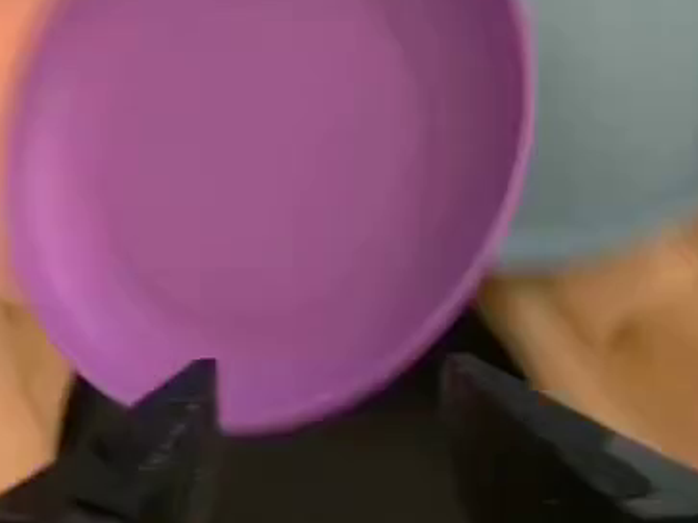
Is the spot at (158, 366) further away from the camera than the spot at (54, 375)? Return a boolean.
false
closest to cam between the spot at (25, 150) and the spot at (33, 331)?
the spot at (25, 150)
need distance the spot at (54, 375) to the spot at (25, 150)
11.2 centimetres
